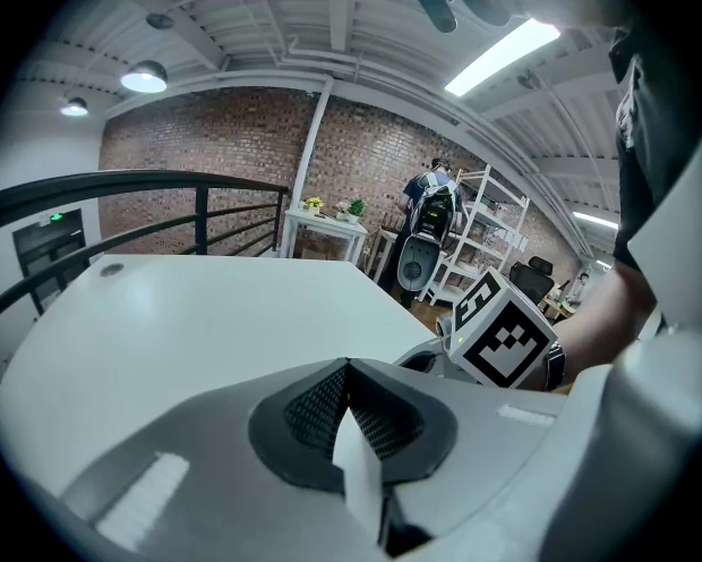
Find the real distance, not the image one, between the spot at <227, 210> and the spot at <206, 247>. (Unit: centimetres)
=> Somewhere around 31.4 centimetres.
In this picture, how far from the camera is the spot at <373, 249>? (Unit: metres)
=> It's roughly 2.509 metres from the lens.
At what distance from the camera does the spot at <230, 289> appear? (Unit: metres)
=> About 0.308 metres from the camera.
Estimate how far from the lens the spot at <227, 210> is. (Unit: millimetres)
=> The depth is 976 millimetres.
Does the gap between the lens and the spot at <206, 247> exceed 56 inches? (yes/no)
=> No.
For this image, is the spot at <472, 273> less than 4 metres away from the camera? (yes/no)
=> Yes.
